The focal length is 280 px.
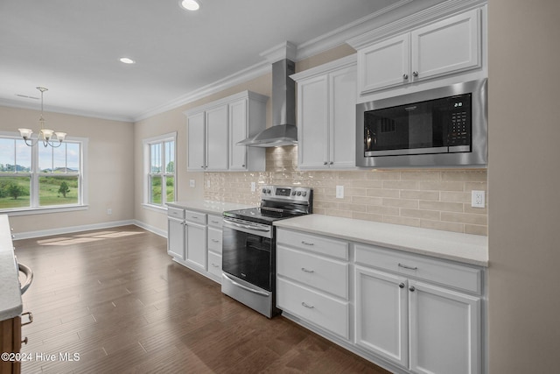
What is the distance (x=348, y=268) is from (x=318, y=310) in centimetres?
49

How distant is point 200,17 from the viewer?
2.61m

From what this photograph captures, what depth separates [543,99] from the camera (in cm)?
133

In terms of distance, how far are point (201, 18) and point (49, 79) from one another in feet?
10.6

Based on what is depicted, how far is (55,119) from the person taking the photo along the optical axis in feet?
19.7

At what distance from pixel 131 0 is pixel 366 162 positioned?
2.39 meters

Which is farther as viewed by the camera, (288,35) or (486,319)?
(288,35)

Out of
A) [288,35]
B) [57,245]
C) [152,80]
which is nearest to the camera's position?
[288,35]

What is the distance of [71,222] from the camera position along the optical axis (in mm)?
6277

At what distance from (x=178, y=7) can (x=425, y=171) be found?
2.55 meters

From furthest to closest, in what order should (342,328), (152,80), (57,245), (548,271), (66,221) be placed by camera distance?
1. (66,221)
2. (57,245)
3. (152,80)
4. (342,328)
5. (548,271)

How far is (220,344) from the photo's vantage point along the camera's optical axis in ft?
7.41

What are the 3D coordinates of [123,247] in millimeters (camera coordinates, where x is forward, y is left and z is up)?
(5078, 2836, -1096)

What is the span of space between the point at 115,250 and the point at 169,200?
1.49m

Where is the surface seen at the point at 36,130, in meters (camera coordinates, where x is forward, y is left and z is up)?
(5.73, 5.00, 1.17)

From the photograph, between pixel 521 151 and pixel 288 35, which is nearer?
pixel 521 151

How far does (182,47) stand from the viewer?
3240mm

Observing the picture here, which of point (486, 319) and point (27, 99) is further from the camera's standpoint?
point (27, 99)

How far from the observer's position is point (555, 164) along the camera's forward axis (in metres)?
1.31

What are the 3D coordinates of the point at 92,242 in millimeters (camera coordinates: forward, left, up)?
(5422, 3639, -1069)

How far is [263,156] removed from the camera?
12.1 ft

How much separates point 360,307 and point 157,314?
194 cm

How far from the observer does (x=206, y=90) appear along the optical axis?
15.5 feet
